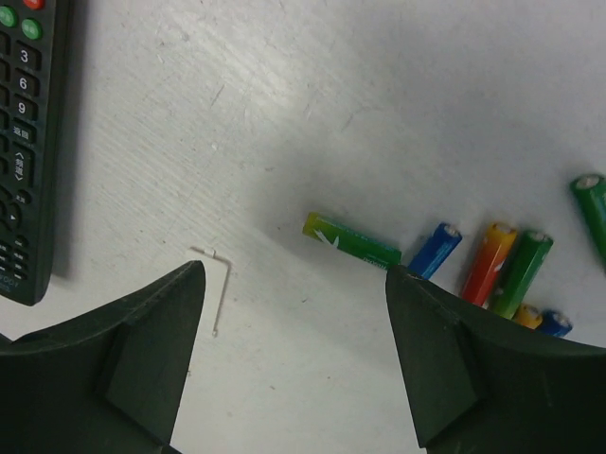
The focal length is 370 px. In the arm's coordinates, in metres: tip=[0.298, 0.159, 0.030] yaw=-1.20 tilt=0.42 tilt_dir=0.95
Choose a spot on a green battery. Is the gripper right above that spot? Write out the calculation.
Green battery: pixel (323, 229)
Spot straight below the gripper: (308, 238)
Error right in the image ≈ 0.008 m
Error up in the image ≈ 0.010 m
Image right, in the arm's axes = (cos(yaw), sin(yaw)) = (cos(-1.20), sin(-1.20)) = (0.362, -0.932)
Image up, in the arm's axes = (-sin(yaw), cos(yaw)) = (0.932, 0.362)
Move = error right × image right + error up × image up = 0.008 × (0.362, -0.932) + 0.010 × (0.932, 0.362) = (0.012, -0.004) m
Goal = tip + move = (0.298, 0.159) + (0.012, -0.004) = (0.310, 0.155) m
Length of the move = √(0.012² + (-0.004)²) = 0.013 m
Lined up (within 0.02 m)? 0.013 < 0.02, so yes
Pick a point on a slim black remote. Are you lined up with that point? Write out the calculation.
Slim black remote: pixel (34, 26)
Spot straight below the gripper: (308, 238)
Error right in the image ≈ -0.099 m
Error up in the image ≈ 0.087 m
Image right, in the arm's axes = (cos(yaw), sin(yaw)) = (cos(-1.20), sin(-1.20)) = (0.362, -0.932)
Image up, in the arm's axes = (-sin(yaw), cos(yaw)) = (0.932, 0.362)
Move = error right × image right + error up × image up = -0.099 × (0.362, -0.932) + 0.087 × (0.932, 0.362) = (0.045, 0.124) m
Goal = tip + move = (0.298, 0.159) + (0.045, 0.124) = (0.343, 0.283) m
Length of the move = √(0.045² + 0.124²) = 0.132 m
Lined up (within 0.02 m)? 0.132 ≥ 0.02, so no
